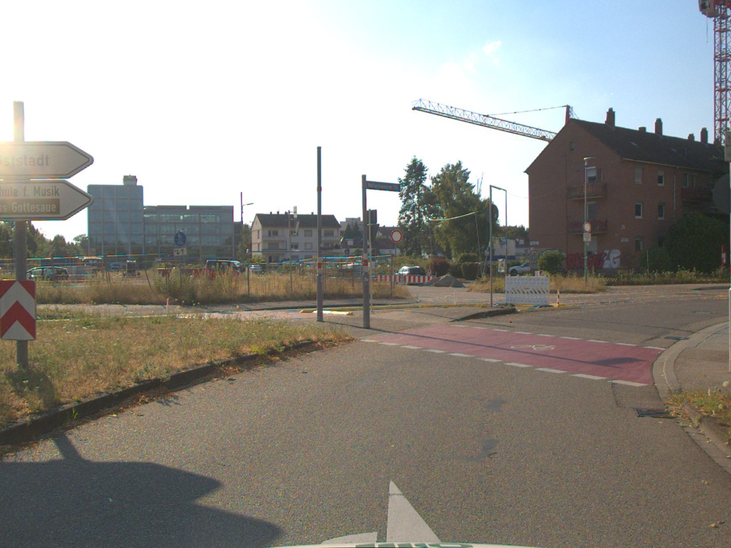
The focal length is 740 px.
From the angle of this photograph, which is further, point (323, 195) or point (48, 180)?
point (323, 195)

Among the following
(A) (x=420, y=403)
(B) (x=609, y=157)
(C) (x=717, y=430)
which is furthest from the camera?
(B) (x=609, y=157)

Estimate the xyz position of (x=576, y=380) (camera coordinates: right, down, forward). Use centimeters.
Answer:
(283, 136, 985)

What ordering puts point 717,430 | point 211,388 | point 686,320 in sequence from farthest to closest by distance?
point 686,320 > point 211,388 > point 717,430

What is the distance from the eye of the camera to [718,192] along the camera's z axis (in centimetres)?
1084

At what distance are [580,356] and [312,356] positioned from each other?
4.40 m

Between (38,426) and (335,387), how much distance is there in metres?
3.53

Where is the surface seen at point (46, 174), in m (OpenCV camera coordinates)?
(-4.18, -1.25, 9.73)

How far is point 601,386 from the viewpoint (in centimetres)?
918

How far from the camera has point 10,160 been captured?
31.9 feet

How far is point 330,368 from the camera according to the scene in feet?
35.2

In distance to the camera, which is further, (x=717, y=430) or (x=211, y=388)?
(x=211, y=388)

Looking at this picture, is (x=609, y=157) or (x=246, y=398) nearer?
(x=246, y=398)

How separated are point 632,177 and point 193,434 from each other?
5845 cm

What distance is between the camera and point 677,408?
25.6ft

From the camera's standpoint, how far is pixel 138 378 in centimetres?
886

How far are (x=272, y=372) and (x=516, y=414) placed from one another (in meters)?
4.13

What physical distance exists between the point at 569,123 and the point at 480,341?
5224cm

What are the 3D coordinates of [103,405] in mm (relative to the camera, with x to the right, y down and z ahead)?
(-2744, 1315, 7759)

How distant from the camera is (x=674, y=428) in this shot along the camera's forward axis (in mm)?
6907

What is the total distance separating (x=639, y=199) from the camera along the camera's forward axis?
60.9 m

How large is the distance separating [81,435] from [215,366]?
12.4ft

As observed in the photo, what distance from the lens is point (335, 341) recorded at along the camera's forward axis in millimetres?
14212
